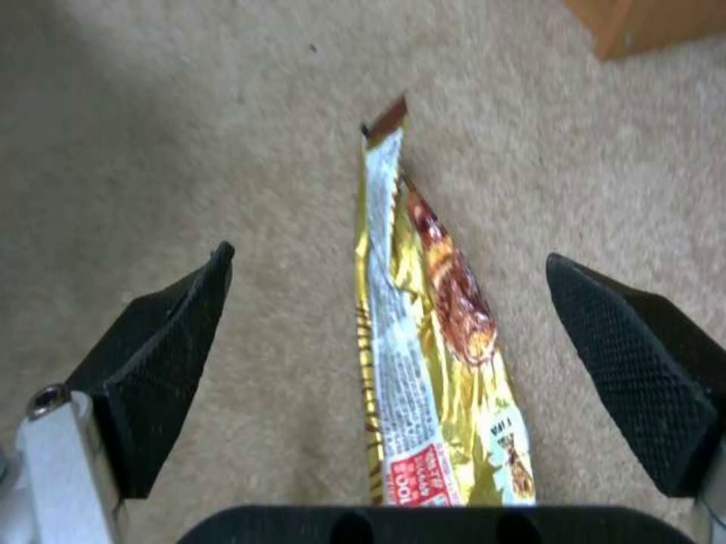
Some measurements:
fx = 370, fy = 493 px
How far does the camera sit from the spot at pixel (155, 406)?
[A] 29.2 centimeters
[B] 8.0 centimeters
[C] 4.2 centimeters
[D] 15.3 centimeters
[B]
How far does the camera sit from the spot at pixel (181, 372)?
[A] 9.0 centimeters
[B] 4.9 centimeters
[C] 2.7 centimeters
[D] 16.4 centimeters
[A]
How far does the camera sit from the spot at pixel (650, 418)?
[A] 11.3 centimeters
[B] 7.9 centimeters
[B]
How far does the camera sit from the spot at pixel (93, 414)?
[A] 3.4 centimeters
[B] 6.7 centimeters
[B]
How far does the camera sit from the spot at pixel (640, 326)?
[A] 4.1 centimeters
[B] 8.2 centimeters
[B]
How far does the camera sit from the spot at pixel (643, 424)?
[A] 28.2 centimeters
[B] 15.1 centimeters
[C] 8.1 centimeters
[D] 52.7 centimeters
[C]
